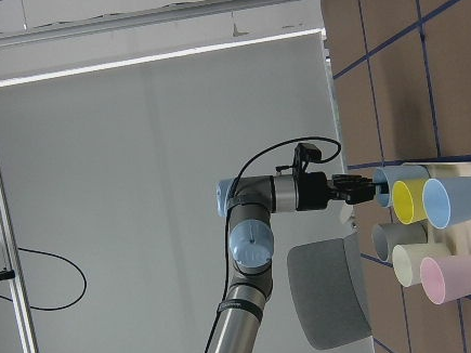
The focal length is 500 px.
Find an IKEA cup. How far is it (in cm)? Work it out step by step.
Pixel: (409, 208)
Edge pixels: (409, 180), (409, 223)
Size in the image = 223 - 180 = 43 px
Real size ≈ 7.4 cm
Depth = focal length · real size / size in the image = 500 · 7.4 / 43 = 86.0 cm
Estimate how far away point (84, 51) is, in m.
2.469
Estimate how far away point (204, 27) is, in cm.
248.5
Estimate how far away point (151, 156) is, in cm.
250.9
